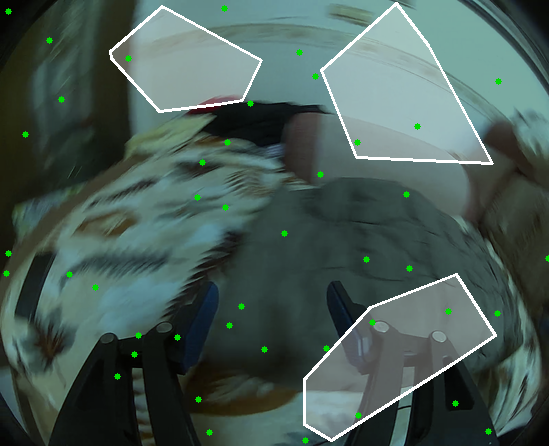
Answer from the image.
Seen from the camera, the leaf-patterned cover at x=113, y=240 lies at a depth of 12.2 inches.
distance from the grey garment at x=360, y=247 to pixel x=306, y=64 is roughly 32.7 inches
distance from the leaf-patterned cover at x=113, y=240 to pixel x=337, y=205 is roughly 15.3 inches
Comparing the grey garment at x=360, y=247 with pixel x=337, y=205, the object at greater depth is pixel x=337, y=205.
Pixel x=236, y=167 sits 23.0 inches from the camera.
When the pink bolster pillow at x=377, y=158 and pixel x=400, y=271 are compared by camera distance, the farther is the pink bolster pillow at x=377, y=158.
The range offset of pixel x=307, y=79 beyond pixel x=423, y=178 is 5.6 inches.
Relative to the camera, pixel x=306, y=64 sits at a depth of 26.3 inches.
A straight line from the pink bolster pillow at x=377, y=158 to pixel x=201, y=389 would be 27.4 inches long.
